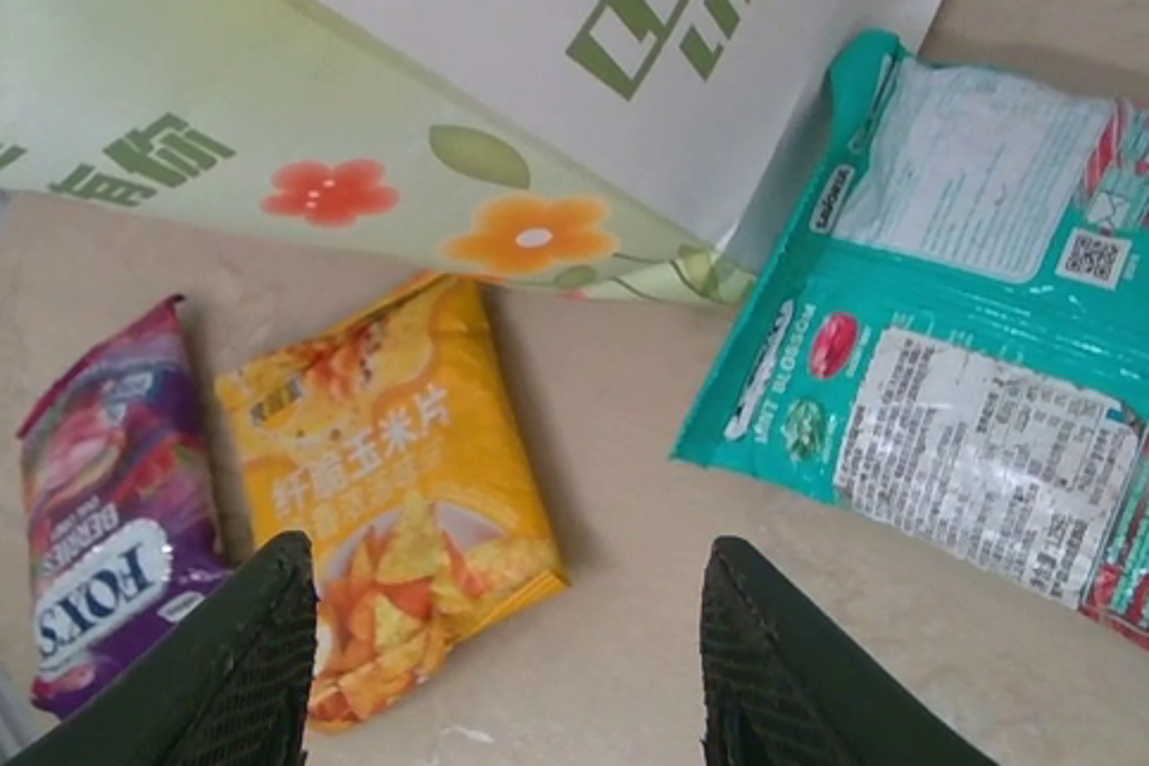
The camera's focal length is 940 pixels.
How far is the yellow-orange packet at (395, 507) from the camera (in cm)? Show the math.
True size ≈ 13.2 cm
Edge pixels: (340, 322), (442, 664)
Size in pixels = √((442 − 340)² + (664 − 322)²) = 357 px
Depth = focal length × true size / size in pixels = 940 × 13.2 / 357 = 34.8 cm
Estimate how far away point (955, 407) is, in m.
0.23
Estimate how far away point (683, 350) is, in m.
0.30
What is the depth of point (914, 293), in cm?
23.6
